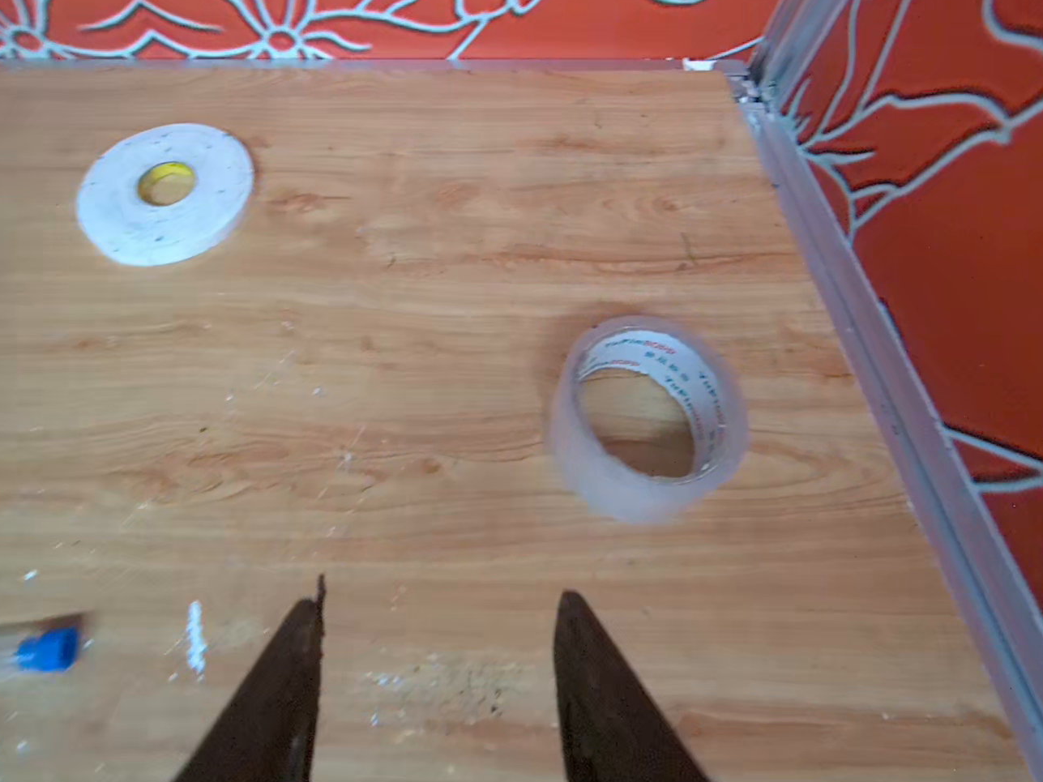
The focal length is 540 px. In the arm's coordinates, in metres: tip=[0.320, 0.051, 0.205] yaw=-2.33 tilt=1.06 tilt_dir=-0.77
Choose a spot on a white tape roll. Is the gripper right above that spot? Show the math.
White tape roll: pixel (644, 345)
Going straight down, the gripper lands at: (439, 682)
Gap right in the image ~ 0.116 m
Gap up in the image ~ 0.152 m
Image right, in the arm's axes = (cos(yaw), sin(yaw)) = (cos(-2.33), sin(-2.33)) = (-0.688, -0.725)
Image up, in the arm's axes = (-sin(yaw), cos(yaw)) = (0.725, -0.688)
Move = gap right * image right + gap up * image up = 0.116 * (-0.688, -0.725) + 0.152 * (0.725, -0.688) = (0.030, -0.189) m
Target = tip + move = (0.320, 0.051) + (0.030, -0.189) = (0.350, -0.138) m
Length of the move = sqrt(0.030**2 + (-0.189)**2) = 0.191 m
Lined up (within 0.02 m)? 0.191 >= 0.02, so no
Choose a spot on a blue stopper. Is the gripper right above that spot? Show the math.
Blue stopper: pixel (44, 653)
Going straight down, the gripper lands at: (439, 682)
Gap right in the image ~ -0.179 m
Gap up in the image ~ 0.008 m
Image right, in the arm's axes = (cos(yaw), sin(yaw)) = (cos(-2.33), sin(-2.33)) = (-0.688, -0.725)
Image up, in the arm's axes = (-sin(yaw), cos(yaw)) = (0.725, -0.688)
Move = gap right * image right + gap up * image up = -0.179 * (-0.688, -0.725) + 0.008 * (0.725, -0.688) = (0.129, 0.124) m
Target = tip + move = (0.320, 0.051) + (0.129, 0.124) = (0.449, 0.175) m
Length of the move = sqrt(0.129**2 + 0.124**2) = 0.179 m
Lined up (within 0.02 m)? 0.179 >= 0.02, so no
